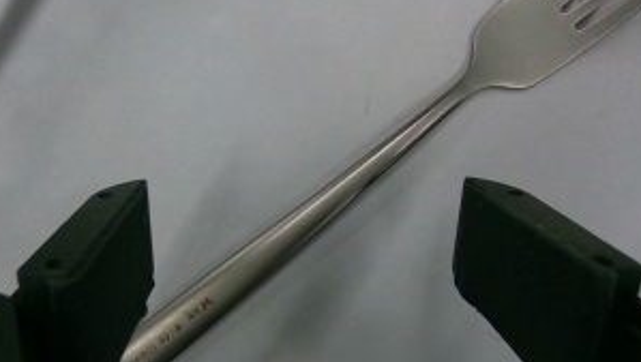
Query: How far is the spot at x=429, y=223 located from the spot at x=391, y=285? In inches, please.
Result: Roughly 0.8 in.
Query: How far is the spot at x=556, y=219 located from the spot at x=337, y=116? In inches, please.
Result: Roughly 2.4 in.
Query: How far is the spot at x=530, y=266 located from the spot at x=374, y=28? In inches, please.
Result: Roughly 3.0 in.
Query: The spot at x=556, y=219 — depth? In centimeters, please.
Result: Estimated at 8.3 cm.
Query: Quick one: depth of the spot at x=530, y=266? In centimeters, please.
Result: Roughly 8.1 cm from the viewpoint.
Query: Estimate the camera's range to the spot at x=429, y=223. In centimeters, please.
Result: Approximately 13.1 cm.
